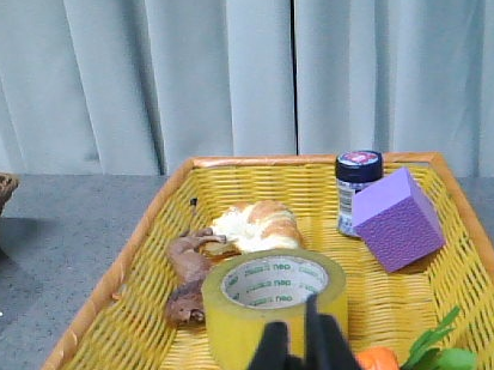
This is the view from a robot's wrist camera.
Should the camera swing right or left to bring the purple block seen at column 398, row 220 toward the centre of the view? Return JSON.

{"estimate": "right"}

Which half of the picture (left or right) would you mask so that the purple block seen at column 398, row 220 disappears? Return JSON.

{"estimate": "right"}

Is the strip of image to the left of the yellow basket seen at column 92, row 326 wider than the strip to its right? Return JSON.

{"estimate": "no"}

